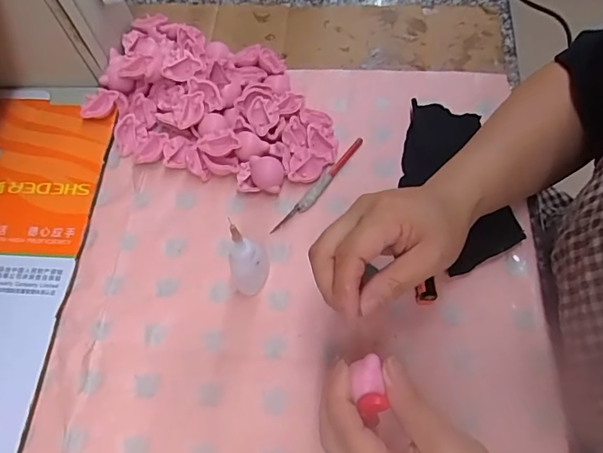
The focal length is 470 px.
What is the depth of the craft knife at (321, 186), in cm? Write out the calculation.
Edges: (359, 138), (272, 233)
True span parallel to the image plane ≈ 11.4 cm
Apparent span = sqrt((359 - 272)^2 + (233 - 138)^2) = 129 px
Distance from the camera = focal length * true span / apparent span = 470 * 11.4 / 129 = 41.5 cm
